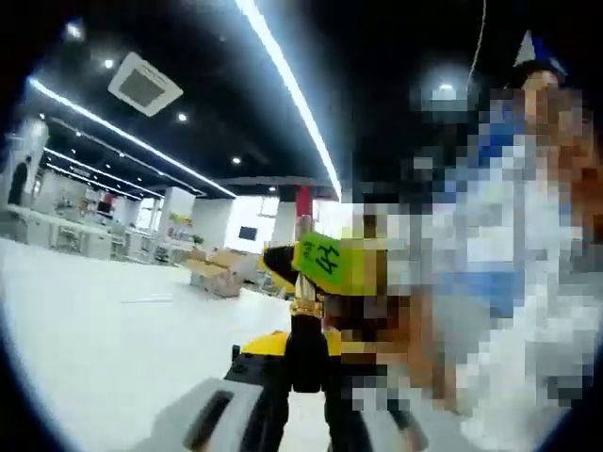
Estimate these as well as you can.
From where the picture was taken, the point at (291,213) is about 535 centimetres away.
